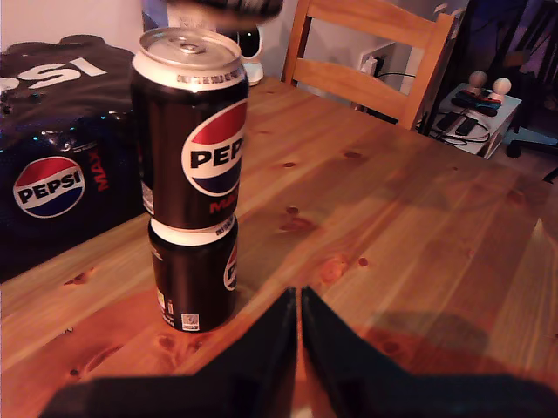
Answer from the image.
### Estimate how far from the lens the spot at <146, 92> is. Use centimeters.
20.5

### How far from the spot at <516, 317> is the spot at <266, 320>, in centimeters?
36.8

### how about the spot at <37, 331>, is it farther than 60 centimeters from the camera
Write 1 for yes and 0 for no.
0

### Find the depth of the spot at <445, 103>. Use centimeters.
172.1

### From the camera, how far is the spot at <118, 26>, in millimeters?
620

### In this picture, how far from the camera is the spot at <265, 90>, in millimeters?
776

